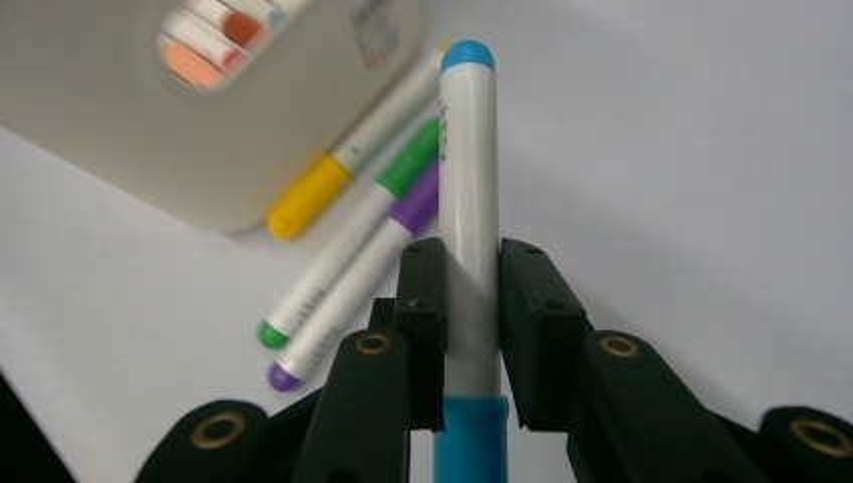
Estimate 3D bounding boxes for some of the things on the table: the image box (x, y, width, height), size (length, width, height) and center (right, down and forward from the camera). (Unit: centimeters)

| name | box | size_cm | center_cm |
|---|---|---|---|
| yellow marker | [268, 48, 175, 191] | [12.7, 1.7, 1.6] | [-3.1, -5.0, 22.5] |

